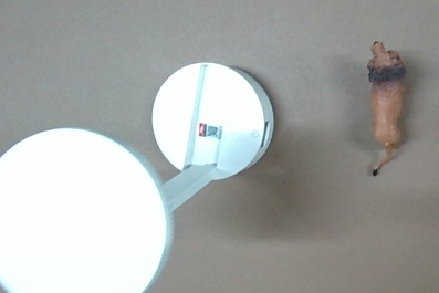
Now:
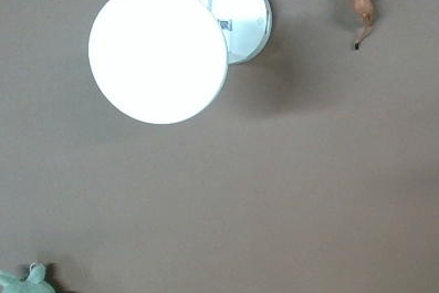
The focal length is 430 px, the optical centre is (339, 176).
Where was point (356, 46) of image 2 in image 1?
[374, 172]
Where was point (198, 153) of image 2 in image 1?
[169, 269]
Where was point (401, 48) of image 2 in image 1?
[432, 179]
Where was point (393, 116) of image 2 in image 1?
[411, 260]
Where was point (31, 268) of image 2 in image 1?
out of view
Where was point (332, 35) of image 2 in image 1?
[345, 154]
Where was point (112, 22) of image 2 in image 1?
[12, 178]
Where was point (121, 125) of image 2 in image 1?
hidden
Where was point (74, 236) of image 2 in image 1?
out of view
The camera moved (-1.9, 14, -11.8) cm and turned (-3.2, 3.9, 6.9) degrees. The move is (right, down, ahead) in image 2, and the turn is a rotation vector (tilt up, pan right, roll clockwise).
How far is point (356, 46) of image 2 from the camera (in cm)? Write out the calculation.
In image 1: (374, 172)
Lens distortion: small
Corrected for the turn = (374, 172) rotated by (3.2, -3.9, -6.9) degrees = (343, 146)
Parallax in y = 146 - 46 = 100 px
Pixels from centre = 146 - 176 = -30 px
Depth = (focal length · move down - pixels from centre · move ahead) / parallax = (430 · 14 - (-30) · (-11.8)) / 100 = (6020 - 354) / 100 = 5666 / 100 = 56.7 cm
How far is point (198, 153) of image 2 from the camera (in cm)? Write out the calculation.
In image 1: (169, 269)
Lens distortion: small
Corrected for the turn = (169, 269) rotated by (3.2, -3.9, -6.9) degrees = (148, 268)
Parallax in y = 268 - 153 = 115 px
Pixels from centre = 268 - 176 = 92 px
Depth = (focal length · move down - pixels from centre · move ahead) / parallax = (430 · 14 - 92 · (-11.8)) / 115 = (6020 - (-1085.6)) / 115 = 7105.6 / 115 = 61.8 cm
